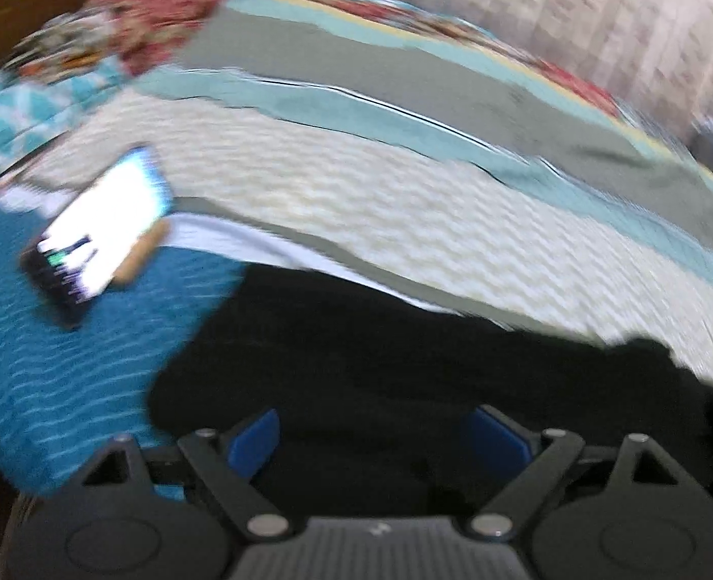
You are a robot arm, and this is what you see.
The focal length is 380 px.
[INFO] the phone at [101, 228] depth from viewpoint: 0.244 m
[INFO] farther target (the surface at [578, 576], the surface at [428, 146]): The surface at [428, 146]
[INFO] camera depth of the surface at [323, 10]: 0.667 m
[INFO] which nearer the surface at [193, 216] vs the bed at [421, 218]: The surface at [193, 216]
